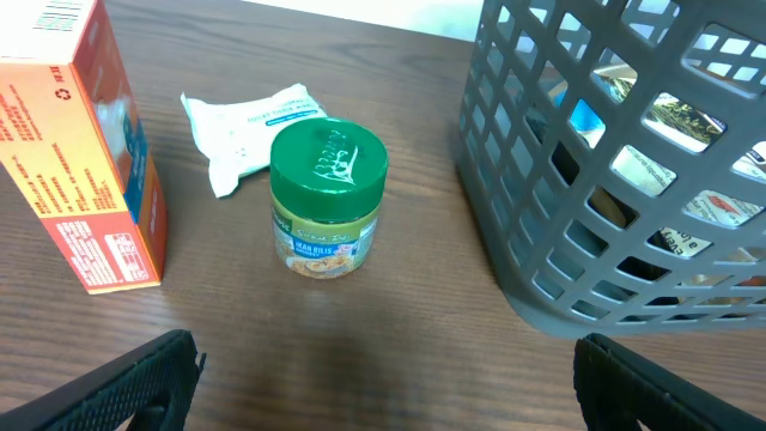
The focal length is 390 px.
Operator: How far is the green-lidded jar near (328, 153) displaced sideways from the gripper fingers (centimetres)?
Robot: left 3.1
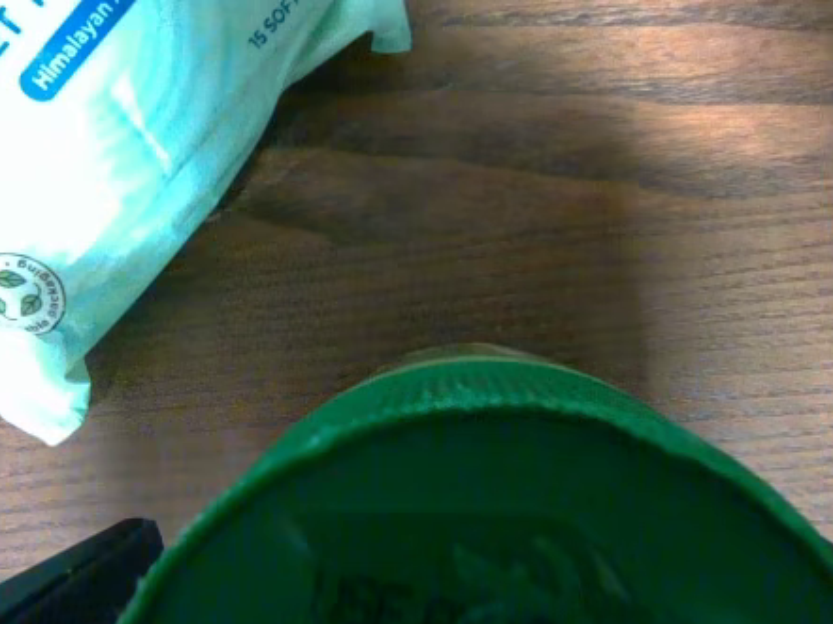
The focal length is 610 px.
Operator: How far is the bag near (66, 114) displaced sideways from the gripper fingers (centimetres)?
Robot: left 5.8
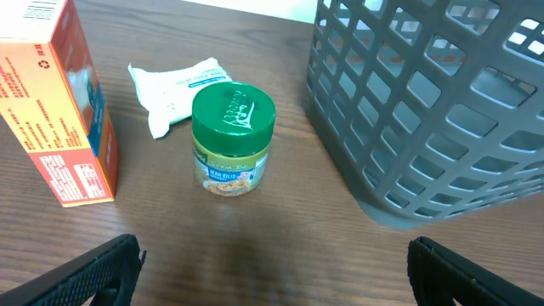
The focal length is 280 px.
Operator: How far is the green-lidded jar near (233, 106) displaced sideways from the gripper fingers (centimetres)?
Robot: left 3.1
